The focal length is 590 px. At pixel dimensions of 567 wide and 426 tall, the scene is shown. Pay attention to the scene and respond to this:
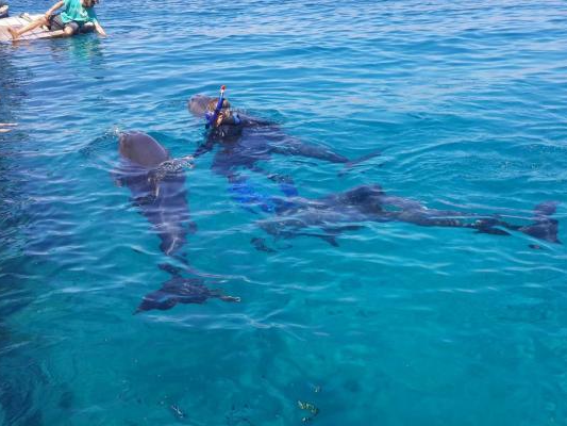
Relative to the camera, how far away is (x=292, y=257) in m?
8.27

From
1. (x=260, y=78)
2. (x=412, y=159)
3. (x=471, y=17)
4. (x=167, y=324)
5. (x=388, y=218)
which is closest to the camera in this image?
(x=167, y=324)

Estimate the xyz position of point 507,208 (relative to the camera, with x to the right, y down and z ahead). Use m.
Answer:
(3.48, -0.07, 9.24)

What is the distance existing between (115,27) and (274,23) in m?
7.93

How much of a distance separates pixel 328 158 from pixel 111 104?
7.04 meters

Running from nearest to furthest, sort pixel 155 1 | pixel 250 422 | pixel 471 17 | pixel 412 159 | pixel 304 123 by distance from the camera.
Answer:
1. pixel 250 422
2. pixel 412 159
3. pixel 304 123
4. pixel 471 17
5. pixel 155 1

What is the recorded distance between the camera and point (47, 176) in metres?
11.2

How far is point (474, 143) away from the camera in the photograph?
11805 mm

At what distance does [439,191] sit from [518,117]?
449 cm

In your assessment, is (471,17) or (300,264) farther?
(471,17)

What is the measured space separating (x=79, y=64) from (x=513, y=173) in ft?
52.2

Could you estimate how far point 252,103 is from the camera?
599 inches

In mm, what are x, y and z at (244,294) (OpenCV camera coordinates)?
(-493, 1019, 7446)

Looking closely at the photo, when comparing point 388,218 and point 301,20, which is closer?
point 388,218

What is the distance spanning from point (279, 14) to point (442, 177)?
20.0m

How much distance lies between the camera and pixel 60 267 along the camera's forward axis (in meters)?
8.19

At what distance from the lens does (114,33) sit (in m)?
26.4

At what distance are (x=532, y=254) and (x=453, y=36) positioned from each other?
49.0 feet

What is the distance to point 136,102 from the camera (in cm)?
1584

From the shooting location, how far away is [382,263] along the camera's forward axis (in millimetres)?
8071

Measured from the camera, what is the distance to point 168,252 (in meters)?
8.45

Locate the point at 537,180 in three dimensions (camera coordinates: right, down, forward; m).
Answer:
(4.32, -0.55, 10.13)

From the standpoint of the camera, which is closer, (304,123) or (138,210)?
(138,210)
